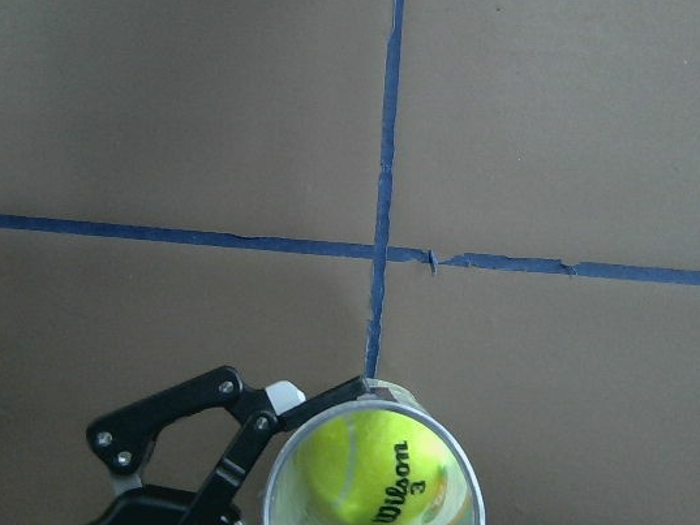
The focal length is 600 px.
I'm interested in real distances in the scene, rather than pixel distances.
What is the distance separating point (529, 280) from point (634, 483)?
150mm

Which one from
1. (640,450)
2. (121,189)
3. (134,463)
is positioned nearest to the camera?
(134,463)

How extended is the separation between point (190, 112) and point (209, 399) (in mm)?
282

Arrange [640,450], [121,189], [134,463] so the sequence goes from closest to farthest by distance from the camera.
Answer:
[134,463]
[640,450]
[121,189]

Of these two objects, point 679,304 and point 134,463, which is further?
point 679,304

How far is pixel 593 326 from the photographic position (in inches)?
16.56

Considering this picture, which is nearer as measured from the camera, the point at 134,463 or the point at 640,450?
the point at 134,463

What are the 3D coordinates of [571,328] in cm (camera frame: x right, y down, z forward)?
(15.2, 4.6, 42.1)

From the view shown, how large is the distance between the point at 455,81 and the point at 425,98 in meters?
0.025

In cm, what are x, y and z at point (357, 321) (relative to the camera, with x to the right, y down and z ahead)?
(0.5, 4.1, 42.4)

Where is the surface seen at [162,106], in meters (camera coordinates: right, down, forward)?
(-0.140, -0.117, 0.444)

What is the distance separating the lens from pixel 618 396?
0.416 metres

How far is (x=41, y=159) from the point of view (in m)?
0.442

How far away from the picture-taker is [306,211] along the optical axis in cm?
43.3

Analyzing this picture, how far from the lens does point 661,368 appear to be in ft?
1.368

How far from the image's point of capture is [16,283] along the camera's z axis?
0.433 m

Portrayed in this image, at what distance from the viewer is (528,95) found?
438 mm

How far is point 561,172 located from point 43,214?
0.377 metres

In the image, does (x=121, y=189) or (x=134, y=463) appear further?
(x=121, y=189)

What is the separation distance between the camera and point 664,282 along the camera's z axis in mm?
423

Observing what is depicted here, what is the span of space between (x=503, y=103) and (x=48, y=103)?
0.339m

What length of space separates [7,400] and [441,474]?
34.1cm

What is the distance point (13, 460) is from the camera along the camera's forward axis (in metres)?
0.420
